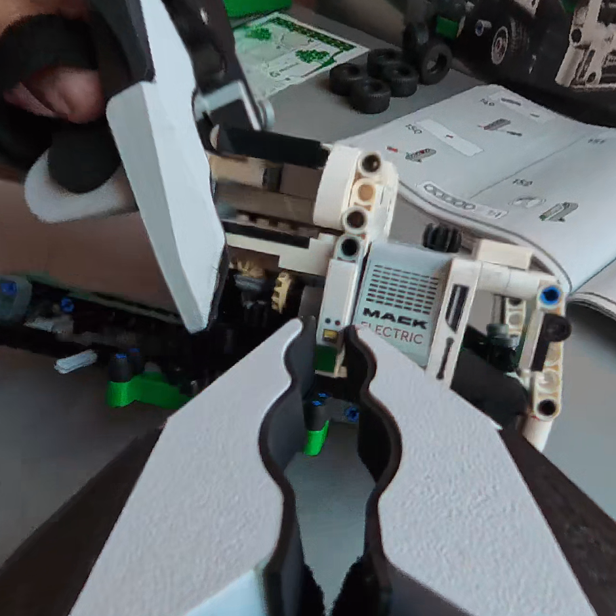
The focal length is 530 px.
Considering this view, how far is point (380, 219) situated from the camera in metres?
0.165

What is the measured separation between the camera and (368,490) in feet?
0.655

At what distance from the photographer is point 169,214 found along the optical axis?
0.148 m

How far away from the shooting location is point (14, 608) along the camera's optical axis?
0.207ft

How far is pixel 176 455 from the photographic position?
0.088m

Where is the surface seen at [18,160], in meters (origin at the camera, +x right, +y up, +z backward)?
(-0.089, 0.044, -0.178)

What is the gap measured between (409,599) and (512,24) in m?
0.471

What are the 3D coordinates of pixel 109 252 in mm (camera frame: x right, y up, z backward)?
(-106, 27, -297)

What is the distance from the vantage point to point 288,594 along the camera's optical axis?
7.3cm

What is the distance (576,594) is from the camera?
0.200 feet

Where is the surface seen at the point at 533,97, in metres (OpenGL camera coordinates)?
(0.183, 0.166, -0.446)

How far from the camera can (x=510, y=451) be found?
3.38 inches

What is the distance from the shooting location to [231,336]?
0.519 ft

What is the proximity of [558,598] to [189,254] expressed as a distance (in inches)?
4.72
